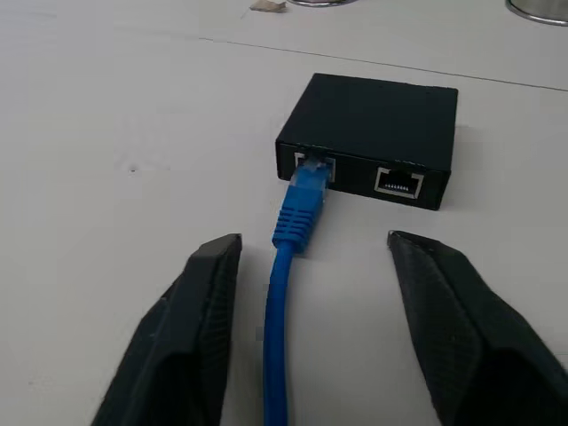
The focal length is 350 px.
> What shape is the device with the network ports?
It is a flat rectangular box.
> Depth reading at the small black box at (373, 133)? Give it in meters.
I'd say 0.119 m.
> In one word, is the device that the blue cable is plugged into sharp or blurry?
Sharp
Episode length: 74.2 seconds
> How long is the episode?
74.2 seconds
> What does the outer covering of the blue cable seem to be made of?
Plastic or rubber
